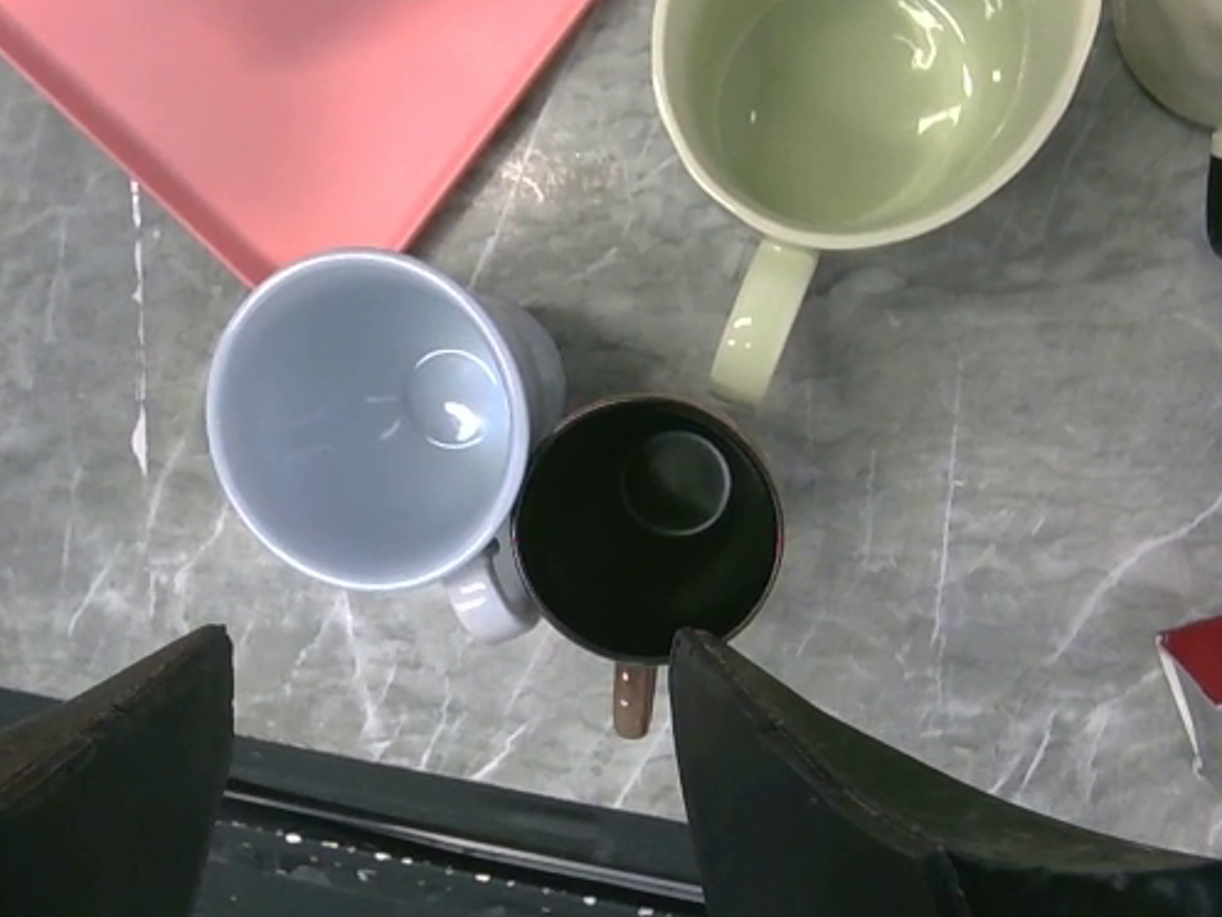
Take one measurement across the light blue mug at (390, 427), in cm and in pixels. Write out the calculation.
True size ~ 8.5 cm
Edges: (214, 360), (520, 478)
Size in the image = sqrt((520 - 214)**2 + (478 - 360)**2) = 328 px
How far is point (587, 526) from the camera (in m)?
0.295
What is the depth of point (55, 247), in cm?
36.5
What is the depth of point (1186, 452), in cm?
27.5
